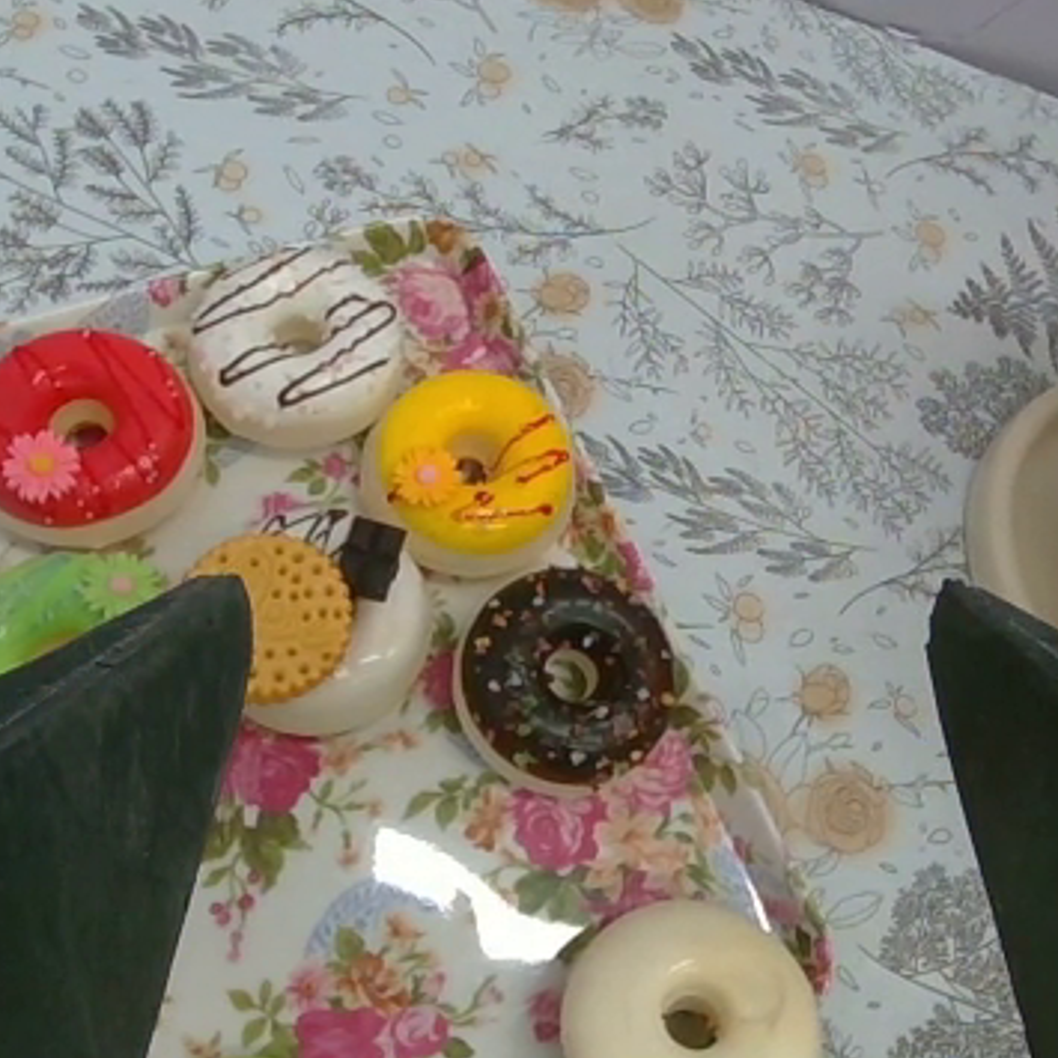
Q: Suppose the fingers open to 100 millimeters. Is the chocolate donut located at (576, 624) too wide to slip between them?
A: Nope
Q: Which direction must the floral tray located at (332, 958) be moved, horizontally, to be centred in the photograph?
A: Right
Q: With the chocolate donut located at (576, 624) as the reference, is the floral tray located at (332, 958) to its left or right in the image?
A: Left
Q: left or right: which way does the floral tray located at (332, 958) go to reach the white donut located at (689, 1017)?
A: Right
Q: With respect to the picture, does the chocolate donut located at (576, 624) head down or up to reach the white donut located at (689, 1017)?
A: Down
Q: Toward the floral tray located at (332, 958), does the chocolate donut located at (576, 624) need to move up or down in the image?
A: Down
